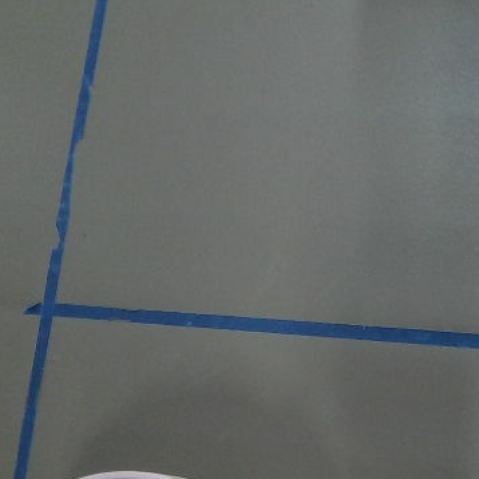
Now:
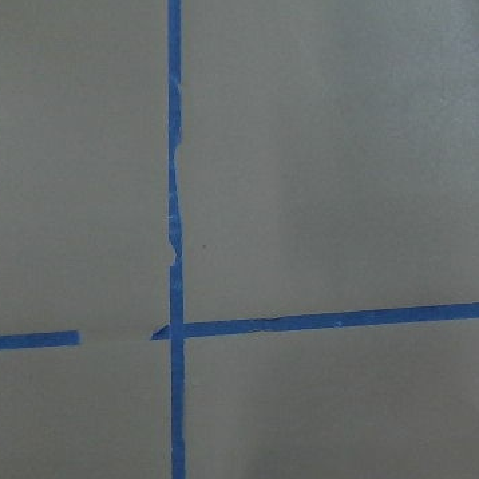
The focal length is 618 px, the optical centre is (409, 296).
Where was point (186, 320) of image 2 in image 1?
[57, 300]
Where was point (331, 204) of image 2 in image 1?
[202, 212]
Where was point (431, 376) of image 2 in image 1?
[261, 384]
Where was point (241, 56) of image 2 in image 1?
[148, 68]
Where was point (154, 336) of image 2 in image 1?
[27, 311]
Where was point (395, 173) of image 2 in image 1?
[263, 192]
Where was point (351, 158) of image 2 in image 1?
[226, 174]
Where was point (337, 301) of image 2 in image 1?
[191, 302]
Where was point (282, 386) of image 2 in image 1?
[130, 372]
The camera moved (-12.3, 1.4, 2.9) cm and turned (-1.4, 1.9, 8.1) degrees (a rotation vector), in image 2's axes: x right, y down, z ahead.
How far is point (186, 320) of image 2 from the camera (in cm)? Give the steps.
Match in image 1: (57, 300)
Lens distortion: small
Corrected for the turn = (57, 300) rotated by (1.4, -1.9, -8.1) degrees = (33, 337)
Shift in x = 33 - 186 = -153 px
Pixels from centre = 33 - 409 = -376 px
Depth = (focal length * move right - pixels from centre * move ahead) / shift = (618 * (-12.3) - (-376) * 2.9) / (-153) = (-7601.4 - (-1090.4)) / (-153) = -6511 / (-153) = 42.6 cm
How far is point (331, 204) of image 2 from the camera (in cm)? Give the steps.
Match in image 1: (202, 212)
Lens distortion: small
Corrected for the turn = (202, 212) rotated by (1.4, -1.9, -8.1) degrees = (167, 227)
Shift in x = 167 - 331 = -164 px
Pixels from centre = 167 - 409 = -242 px
Depth = (focal length * move right - pixels from centre * move ahead) / shift = (618 * (-12.3) - (-242) * 2.9) / (-164) = (-7601.4 - (-701.8)) / (-164) = -6899.6 / (-164) = 42.1 cm
